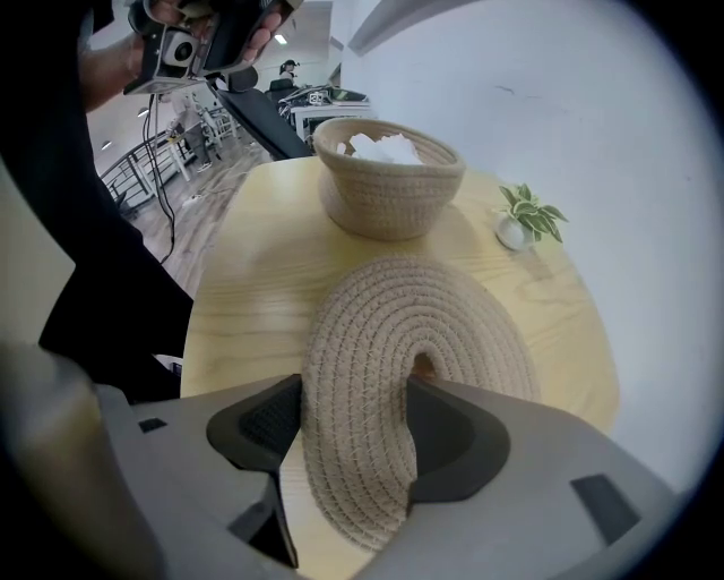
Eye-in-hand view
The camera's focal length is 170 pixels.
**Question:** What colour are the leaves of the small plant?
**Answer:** The leaves are green with pale markings.

**Question:** Between the worktop at (259, 283) and pixel (234, 179), which is further from where the shot was taken?
**Answer:** pixel (234, 179)

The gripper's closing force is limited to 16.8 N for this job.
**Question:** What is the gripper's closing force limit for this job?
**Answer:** The closing force limit is 16.8 N.

**Question:** What's the distance from my viewpoint to pixel (477, 196), in centimetres? Just the number.
**Answer:** 27.1

**Question:** What's nearer the camera in this picture, pixel (313, 193) or pixel (272, 239)?
**Answer:** pixel (272, 239)

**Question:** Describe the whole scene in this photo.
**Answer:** A gripper with dark pads is holding a tan woven oval piece over a light wooden table. Behind it on the table are a woven basket with white material inside and a small potted plant beside a white wall. On the left, a person in dark clothing holds another device, with a large room in the background.

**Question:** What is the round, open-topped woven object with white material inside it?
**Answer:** It is a woven basket.

